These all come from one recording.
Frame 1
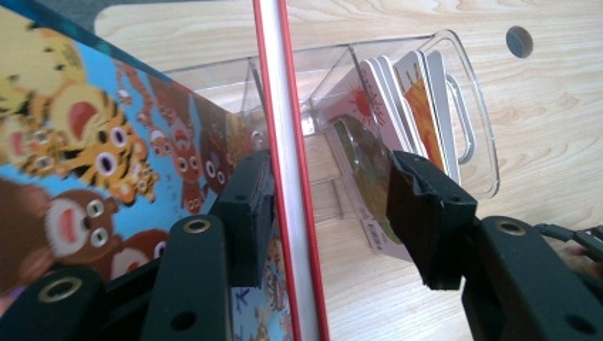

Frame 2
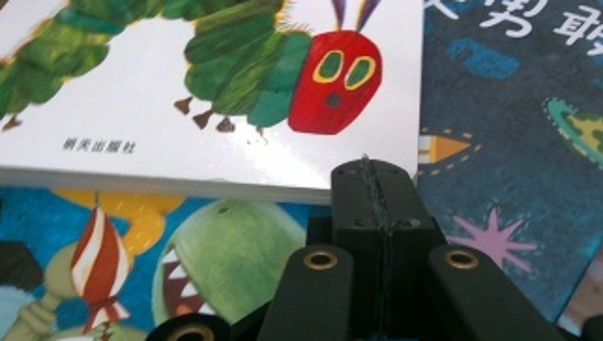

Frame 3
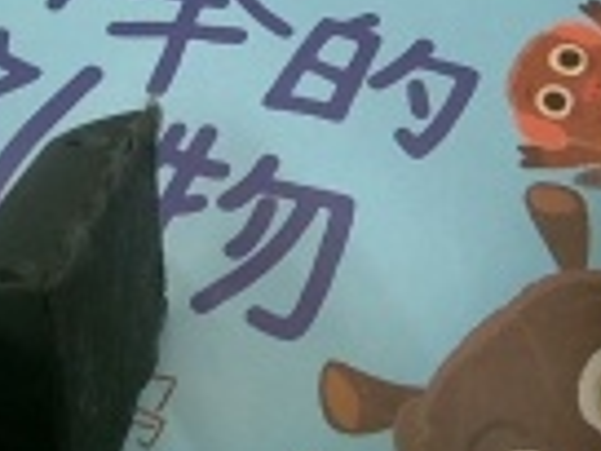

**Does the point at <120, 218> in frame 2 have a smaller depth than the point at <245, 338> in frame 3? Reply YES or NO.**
NO

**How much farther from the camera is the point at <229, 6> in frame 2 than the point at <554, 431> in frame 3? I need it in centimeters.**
5.1

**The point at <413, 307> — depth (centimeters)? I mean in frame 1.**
36.5

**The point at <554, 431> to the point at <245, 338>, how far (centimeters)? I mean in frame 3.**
3.5

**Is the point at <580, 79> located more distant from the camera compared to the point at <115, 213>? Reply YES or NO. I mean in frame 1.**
YES

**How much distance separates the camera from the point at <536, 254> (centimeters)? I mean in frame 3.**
11.1

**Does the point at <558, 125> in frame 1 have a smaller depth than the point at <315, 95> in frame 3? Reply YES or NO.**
NO

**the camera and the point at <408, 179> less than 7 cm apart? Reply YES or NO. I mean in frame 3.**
NO

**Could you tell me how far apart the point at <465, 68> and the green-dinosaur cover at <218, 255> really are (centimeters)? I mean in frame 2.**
10.0

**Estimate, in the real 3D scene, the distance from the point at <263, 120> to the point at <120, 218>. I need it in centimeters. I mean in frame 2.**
5.9

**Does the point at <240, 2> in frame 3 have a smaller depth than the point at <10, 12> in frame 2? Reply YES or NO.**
YES

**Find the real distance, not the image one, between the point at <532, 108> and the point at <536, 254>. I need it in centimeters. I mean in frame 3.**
2.0

